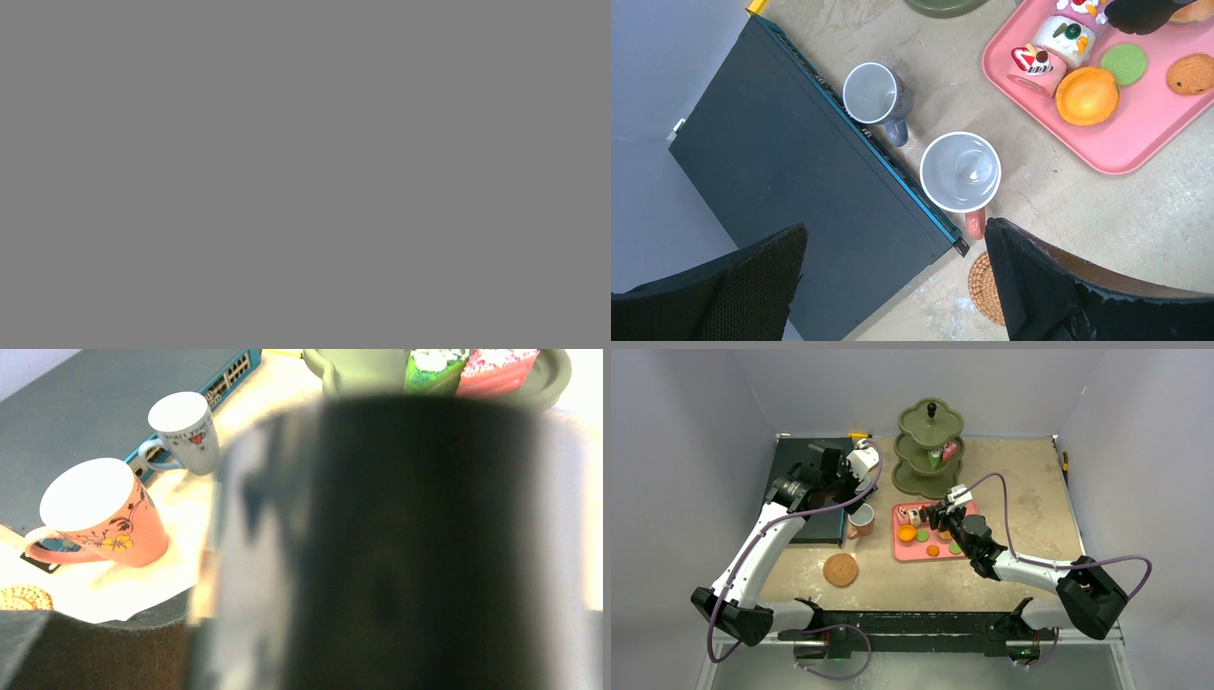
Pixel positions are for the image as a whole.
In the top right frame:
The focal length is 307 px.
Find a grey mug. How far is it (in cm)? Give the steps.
Pixel: (872, 93)
Opposite edges: (846, 77), (906, 116)
Size in pixels = √((906 - 846)² + (116 - 77)²) = 72 px
Actual size ≈ 8.4 cm
Distance = focal length × actual size / size in pixels = 307 × 8.4 / 72 = 35.8 cm
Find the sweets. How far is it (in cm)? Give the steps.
Pixel: (1087, 96)
Opposite edges: (1084, 66), (1090, 125)
Size in pixels = √((1090 - 1084)² + (125 - 66)²) = 59 px
Actual size ≈ 6.3 cm
Distance = focal length × actual size / size in pixels = 307 × 6.3 / 59 = 32.8 cm
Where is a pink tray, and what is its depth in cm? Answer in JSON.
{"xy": [1123, 152], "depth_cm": 34.1}
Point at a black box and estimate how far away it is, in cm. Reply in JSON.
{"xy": [774, 186], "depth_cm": 45.7}
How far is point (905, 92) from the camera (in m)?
0.368
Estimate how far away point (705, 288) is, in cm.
7.4
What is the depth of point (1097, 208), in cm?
35.5
